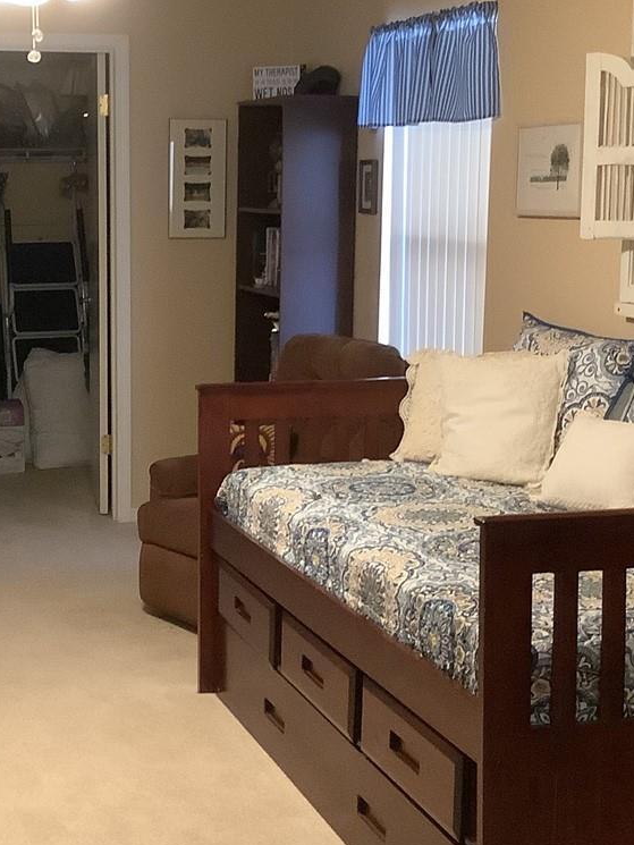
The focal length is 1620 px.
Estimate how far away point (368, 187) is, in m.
6.153
